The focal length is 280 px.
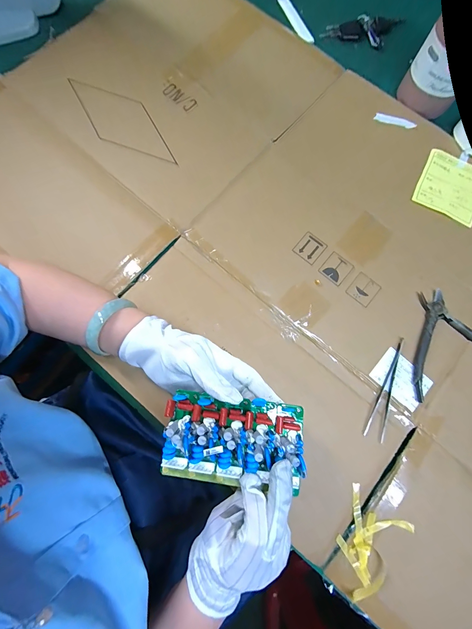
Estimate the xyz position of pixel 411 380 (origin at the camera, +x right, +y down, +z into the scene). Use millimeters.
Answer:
(227, 86, 356)

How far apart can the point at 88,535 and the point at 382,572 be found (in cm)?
31.6

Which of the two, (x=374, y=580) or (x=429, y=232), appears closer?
(x=374, y=580)

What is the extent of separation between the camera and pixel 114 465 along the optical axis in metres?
0.378

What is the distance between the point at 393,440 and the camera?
34.0 centimetres

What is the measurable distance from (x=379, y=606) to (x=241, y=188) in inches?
21.16

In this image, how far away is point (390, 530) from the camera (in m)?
0.317

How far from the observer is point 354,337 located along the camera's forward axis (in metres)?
0.368

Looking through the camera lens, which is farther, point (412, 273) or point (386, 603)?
point (412, 273)

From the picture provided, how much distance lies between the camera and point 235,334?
14.43 inches

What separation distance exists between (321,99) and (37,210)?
1.595 feet

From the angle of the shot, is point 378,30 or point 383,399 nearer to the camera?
point 383,399

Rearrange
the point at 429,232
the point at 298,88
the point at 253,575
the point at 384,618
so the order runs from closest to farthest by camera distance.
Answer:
the point at 253,575, the point at 384,618, the point at 429,232, the point at 298,88

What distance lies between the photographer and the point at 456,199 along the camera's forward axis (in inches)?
16.32

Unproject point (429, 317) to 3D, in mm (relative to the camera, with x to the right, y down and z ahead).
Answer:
(256, 4, 365)

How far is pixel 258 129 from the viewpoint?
44.0 centimetres

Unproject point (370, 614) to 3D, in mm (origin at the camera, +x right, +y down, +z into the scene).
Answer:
(145, 325, 298)

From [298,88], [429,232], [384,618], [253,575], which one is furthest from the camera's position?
[298,88]

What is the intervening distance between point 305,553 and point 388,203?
1.557 ft

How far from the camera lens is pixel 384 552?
12.21 inches

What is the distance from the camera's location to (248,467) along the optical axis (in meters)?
0.248

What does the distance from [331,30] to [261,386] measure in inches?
25.14

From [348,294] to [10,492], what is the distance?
0.397m
